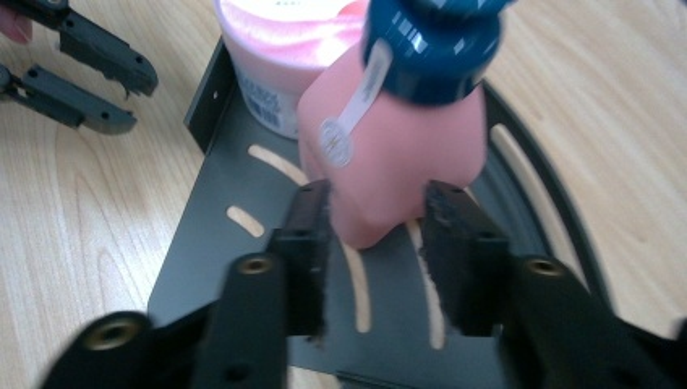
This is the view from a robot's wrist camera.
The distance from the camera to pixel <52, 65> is 22.6 cm.
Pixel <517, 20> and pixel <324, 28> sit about 19.4 cm from each other.
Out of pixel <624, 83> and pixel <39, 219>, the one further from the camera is pixel <624, 83>.
